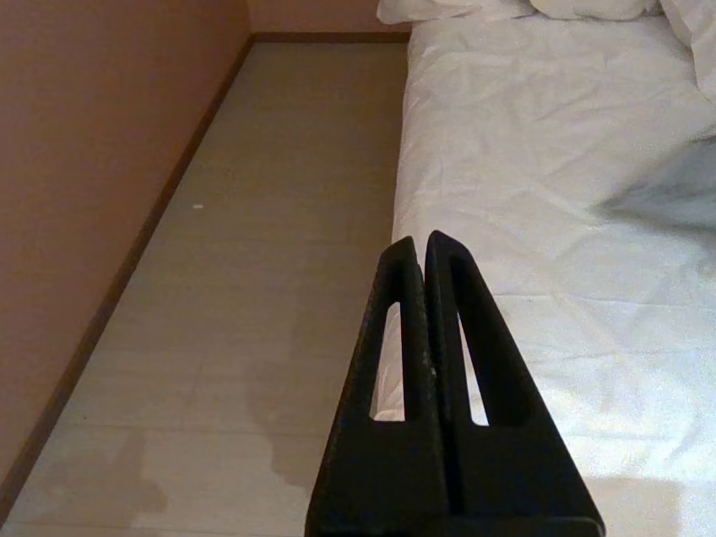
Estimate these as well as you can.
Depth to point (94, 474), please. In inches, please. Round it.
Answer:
42 in.
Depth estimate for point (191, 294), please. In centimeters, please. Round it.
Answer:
138 cm.
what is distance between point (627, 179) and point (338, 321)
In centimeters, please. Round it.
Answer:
75 cm.
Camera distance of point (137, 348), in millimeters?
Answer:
1275 mm.
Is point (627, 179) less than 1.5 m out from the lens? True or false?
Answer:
True.
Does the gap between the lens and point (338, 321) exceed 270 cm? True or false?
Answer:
False.
